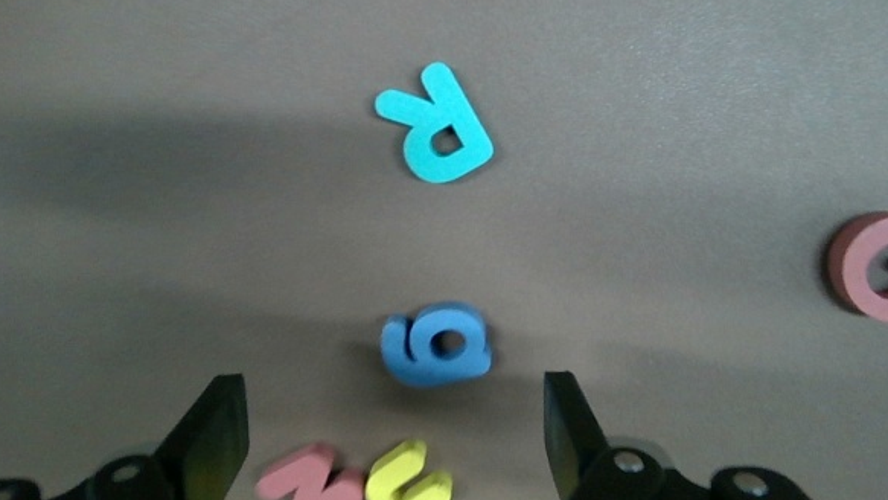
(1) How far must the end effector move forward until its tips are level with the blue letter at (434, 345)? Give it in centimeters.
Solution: Still 2.8 centimetres.
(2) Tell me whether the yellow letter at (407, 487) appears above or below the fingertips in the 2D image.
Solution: The yellow letter at (407, 487) appears below the fingertips in the 2D image.
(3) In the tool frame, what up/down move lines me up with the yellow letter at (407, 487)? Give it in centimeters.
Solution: Move the gripper 4.9 centimetres down.
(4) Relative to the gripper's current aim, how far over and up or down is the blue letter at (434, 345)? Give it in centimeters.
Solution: You'd go 1.1 centimetres right and 0.0 centimetres up.
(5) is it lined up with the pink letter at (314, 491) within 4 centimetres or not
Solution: no
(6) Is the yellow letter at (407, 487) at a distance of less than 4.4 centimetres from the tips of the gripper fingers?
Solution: no
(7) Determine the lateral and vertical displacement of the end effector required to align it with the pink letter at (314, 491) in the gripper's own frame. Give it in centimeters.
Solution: Shift 2.8 centimetres left and 4.8 centimetres down.
